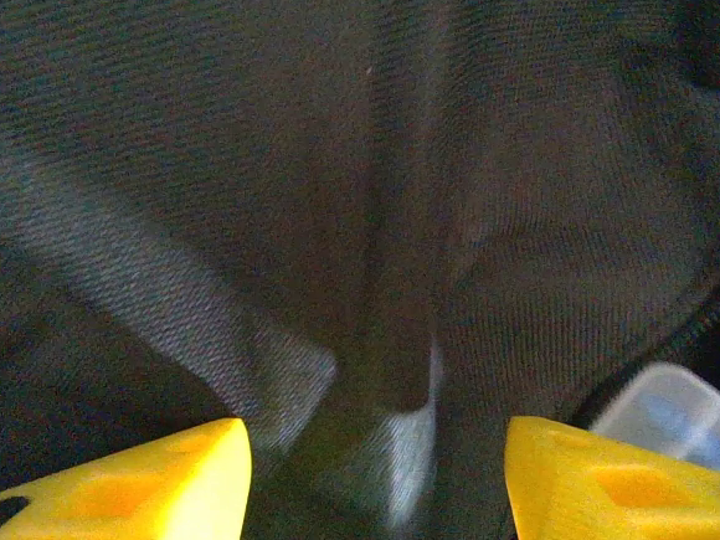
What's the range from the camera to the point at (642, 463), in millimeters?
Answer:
71
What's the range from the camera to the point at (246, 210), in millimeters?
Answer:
89
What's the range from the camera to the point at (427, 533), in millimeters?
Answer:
109
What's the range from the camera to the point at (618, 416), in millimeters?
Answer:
108
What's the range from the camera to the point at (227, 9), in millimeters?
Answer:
79
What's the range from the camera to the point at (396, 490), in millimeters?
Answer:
105
